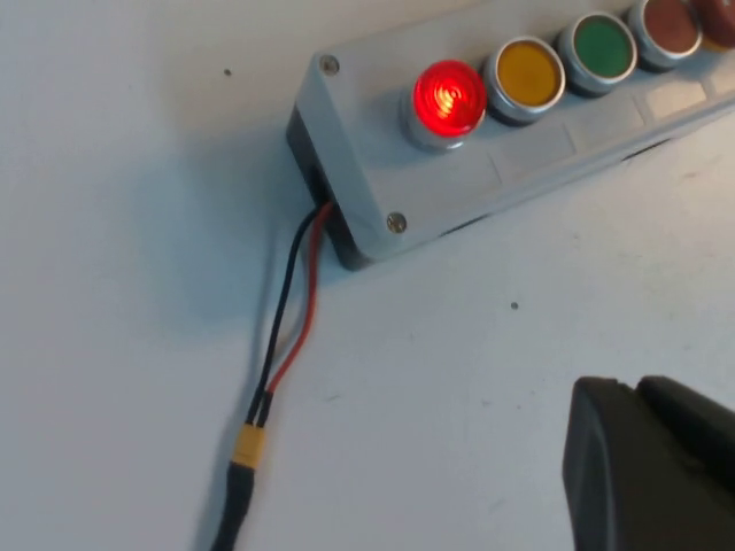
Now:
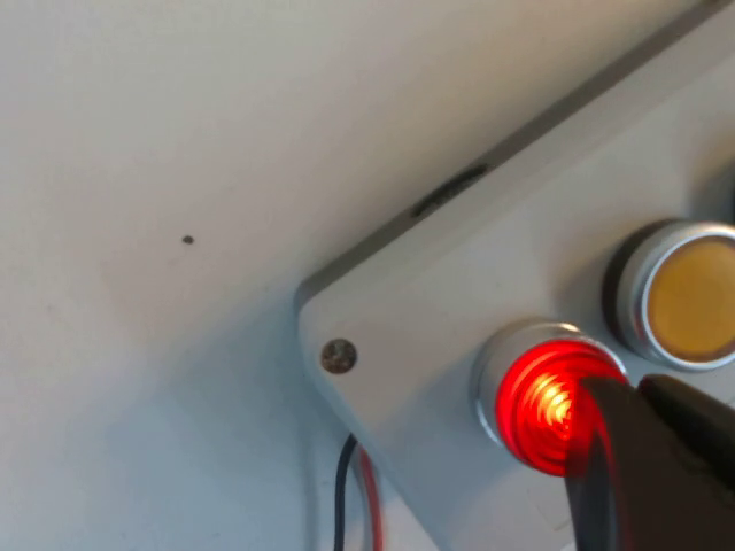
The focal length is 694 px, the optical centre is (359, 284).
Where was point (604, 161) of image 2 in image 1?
[483, 12]
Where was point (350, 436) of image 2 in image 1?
[306, 230]
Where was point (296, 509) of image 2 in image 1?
[258, 272]
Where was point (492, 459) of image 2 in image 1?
[403, 151]
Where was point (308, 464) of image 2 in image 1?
[273, 244]
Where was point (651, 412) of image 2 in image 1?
on the gripper
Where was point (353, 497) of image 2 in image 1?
[298, 276]
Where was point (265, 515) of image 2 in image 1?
[236, 271]
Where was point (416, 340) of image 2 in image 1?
[373, 73]
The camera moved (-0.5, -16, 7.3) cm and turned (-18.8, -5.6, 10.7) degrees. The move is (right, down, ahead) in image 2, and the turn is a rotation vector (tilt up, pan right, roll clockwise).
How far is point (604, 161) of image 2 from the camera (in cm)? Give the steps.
Same point in image 1: (483, 12)
Lens distortion: small
With the camera's turn undone = (483, 12) rotated by (18.8, 5.6, -10.7) degrees = (500, -345)
Disparity in y = -345 - 161 = -506 px
Pixels from centre = -345 - 284 = -629 px
Depth = (focal length * move down - pixels from centre * move ahead) / disparity = (694 * (-16) - (-629) * 7.3) / (-506) = (-11104 - (-4591.7)) / (-506) = -6512.3 / (-506) = 12.9 cm
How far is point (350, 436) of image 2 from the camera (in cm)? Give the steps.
Same point in image 1: (306, 230)
Lens distortion: small
With the camera's turn undone = (306, 230) rotated by (18.8, 5.6, -10.7) degrees = (340, -7)
Disparity in y = -7 - 436 = -443 px
Pixels from centre = -7 - 284 = -291 px
Depth = (focal length * move down - pixels from centre * move ahead) / disparity = (694 * (-16) - (-291) * 7.3) / (-443) = (-11104 - (-2124.3)) / (-443) = -8979.7 / (-443) = 20.3 cm
